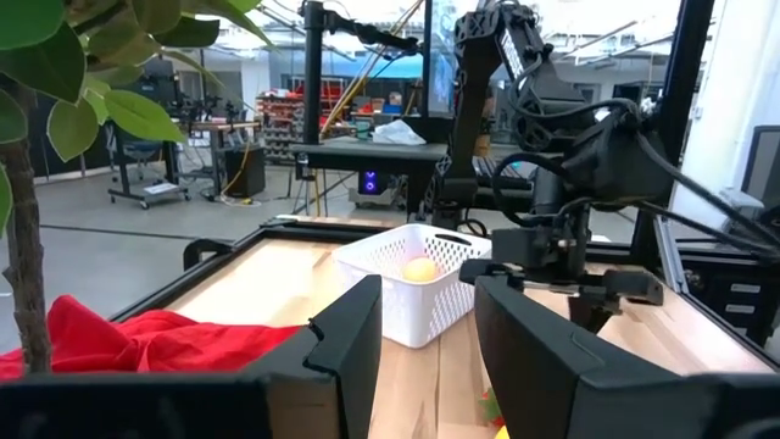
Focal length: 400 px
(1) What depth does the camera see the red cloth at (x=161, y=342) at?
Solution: Around 356 mm.
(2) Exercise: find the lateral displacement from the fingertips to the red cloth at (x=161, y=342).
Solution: 222 mm left, more or less.
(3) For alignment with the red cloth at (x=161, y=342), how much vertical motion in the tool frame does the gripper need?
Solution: Nudge it 167 mm down.
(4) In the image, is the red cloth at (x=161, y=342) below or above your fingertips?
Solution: The red cloth at (x=161, y=342) appears below the fingertips in the image.
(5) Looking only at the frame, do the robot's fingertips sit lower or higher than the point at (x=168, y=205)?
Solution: In the frame, the robot's fingertips appear lower than the point at (x=168, y=205).
